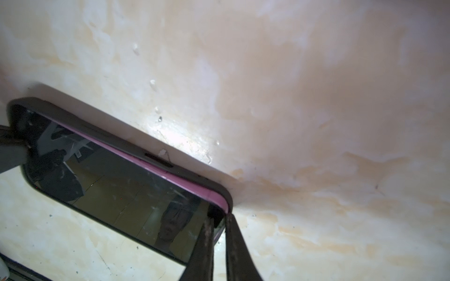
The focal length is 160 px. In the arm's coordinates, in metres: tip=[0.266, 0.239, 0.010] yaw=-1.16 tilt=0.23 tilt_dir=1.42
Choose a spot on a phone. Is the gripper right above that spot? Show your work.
Phone: at (152, 200)
Spot straight below the gripper: (216, 222)
Error right in the picture ≈ -0.043 m
Error up in the picture ≈ 0.006 m
Picture right, in the arm's axes = (cos(yaw), sin(yaw)) = (cos(-1.16), sin(-1.16)) = (0.399, -0.917)
Picture up, in the arm's axes = (-sin(yaw), cos(yaw)) = (0.917, 0.399)
Move = error right · picture right + error up · picture up = -0.043 · (0.399, -0.917) + 0.006 · (0.917, 0.399) = (-0.012, 0.042) m
Goal = tip + move = (0.266, 0.239) + (-0.012, 0.042) = (0.254, 0.281) m
Distance to move = √((-0.012)² + 0.042²) = 0.044 m
Lined up (within 0.02 m)? 0.044 ≥ 0.02, so no
